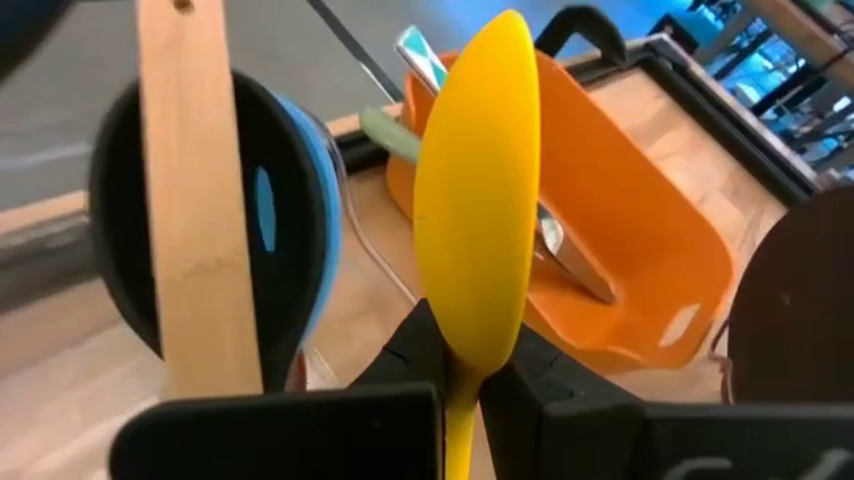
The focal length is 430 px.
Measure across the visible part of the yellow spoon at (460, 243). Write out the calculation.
True span ≈ 2.0 cm
Edges: (416, 240), (531, 249)
Apparent span = √((531 - 416)² + (249 - 240)²) = 115 px
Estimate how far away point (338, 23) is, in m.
1.811
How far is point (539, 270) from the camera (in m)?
0.290
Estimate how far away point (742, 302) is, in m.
0.200
